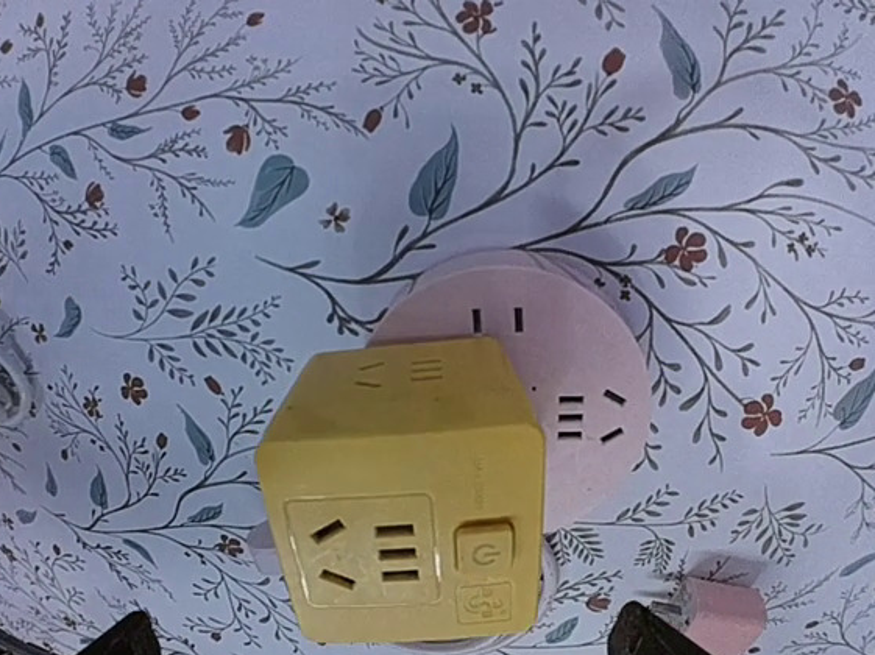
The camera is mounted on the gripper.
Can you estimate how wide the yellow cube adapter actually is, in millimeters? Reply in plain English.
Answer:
About 57mm, judging by the image.
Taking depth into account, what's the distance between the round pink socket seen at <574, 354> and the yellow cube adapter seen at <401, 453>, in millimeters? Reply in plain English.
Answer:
That's roughly 80mm.
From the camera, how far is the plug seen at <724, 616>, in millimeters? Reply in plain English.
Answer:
Looks like 183mm.
